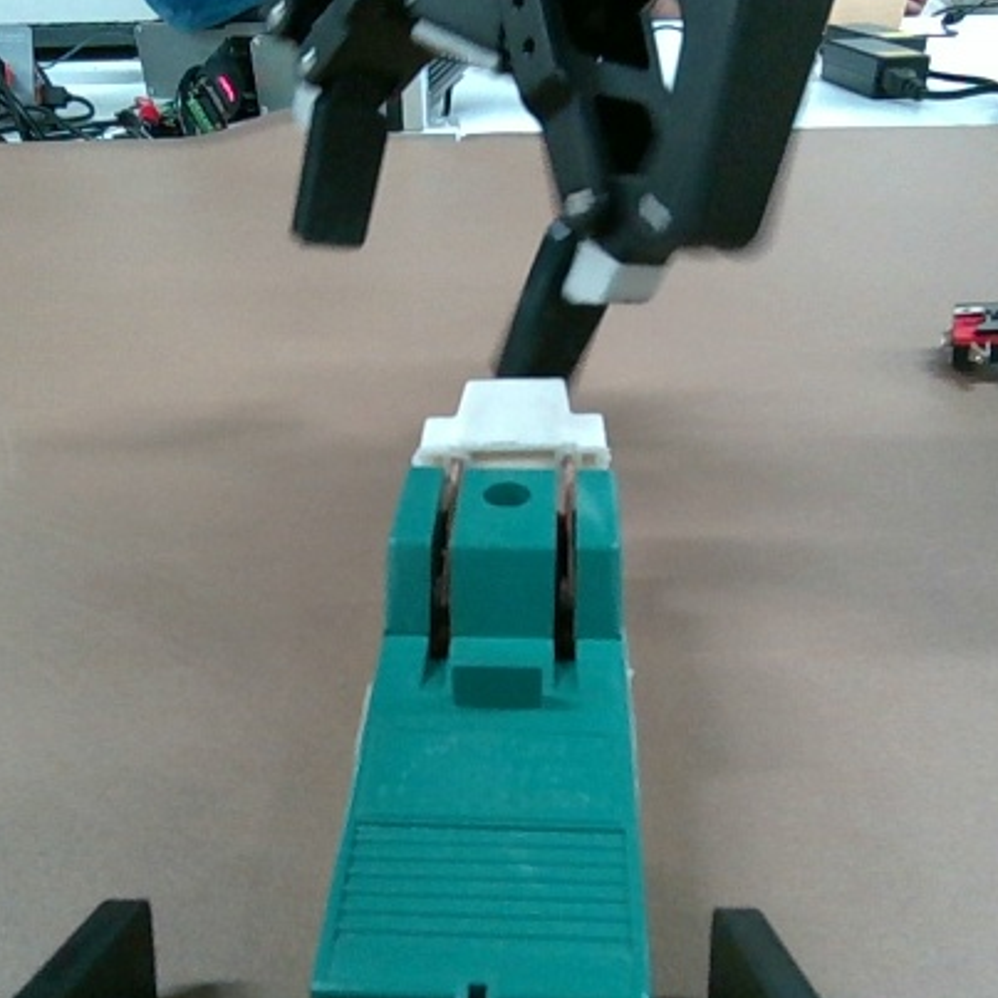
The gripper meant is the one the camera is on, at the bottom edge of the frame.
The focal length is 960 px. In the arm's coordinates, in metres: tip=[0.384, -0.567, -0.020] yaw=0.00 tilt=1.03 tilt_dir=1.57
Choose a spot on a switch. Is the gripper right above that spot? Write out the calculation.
Switch: at (503, 739)
Where the gripper would land: (437, 962)
Offset right in the picture ≈ 0.012 m
Offset up in the picture ≈ 0.013 m
Picture right, in the arm's axes = (cos(yaw), sin(yaw)) = (cos(0.00), sin(0.00)) = (1.000, 0.000)
Picture up, in the arm's axes = (-sin(yaw), cos(yaw)) = (0.000, 1.000)
Move = offset right × picture right + offset up × picture up = 0.012 × (1.000, 0.000) + 0.013 × (0.000, 1.000) = (0.012, 0.013) m
New position = tip + move = (0.384, -0.567) + (0.012, 0.013) = (0.396, -0.554) m
Length of the move = √(0.012² + 0.013²) = 0.018 m
Lined up (within 0.02 m)? 0.018 < 0.02, so yes
